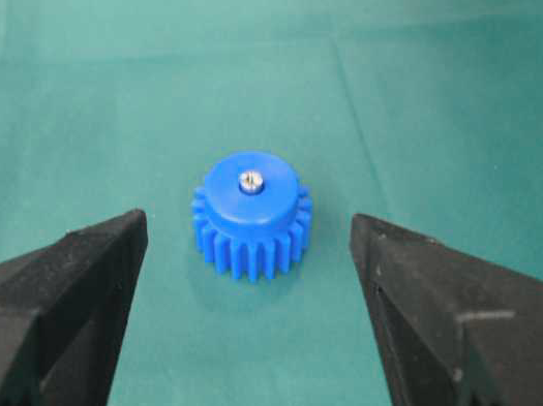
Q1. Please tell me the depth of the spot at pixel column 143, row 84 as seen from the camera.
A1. ~45.7 centimeters

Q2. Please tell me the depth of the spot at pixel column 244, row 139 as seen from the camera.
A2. ~42.7 centimeters

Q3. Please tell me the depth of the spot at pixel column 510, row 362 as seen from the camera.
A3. ~8.5 centimeters

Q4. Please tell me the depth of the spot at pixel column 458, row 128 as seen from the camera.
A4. ~43.7 centimeters

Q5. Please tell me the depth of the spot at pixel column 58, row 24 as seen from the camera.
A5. ~49.4 centimeters

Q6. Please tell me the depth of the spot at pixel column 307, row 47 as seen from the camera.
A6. ~48.4 centimeters

